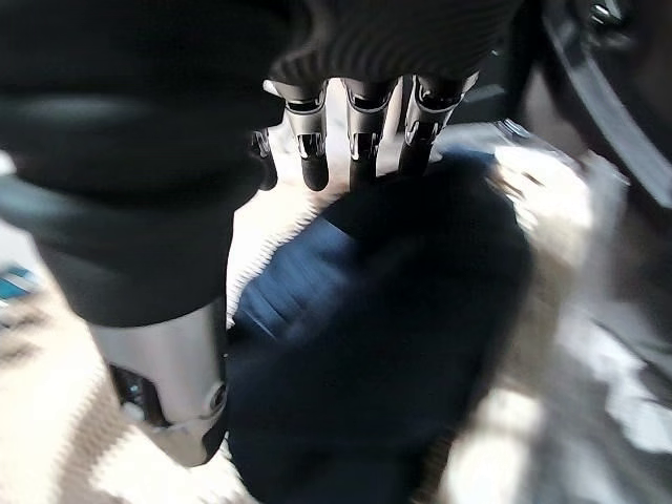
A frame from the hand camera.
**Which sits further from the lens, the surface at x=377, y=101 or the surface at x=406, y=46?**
surface at x=377, y=101

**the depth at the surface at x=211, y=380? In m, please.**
0.084

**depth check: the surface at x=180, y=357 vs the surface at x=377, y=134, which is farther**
surface at x=377, y=134

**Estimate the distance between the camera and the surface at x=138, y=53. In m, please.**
0.040

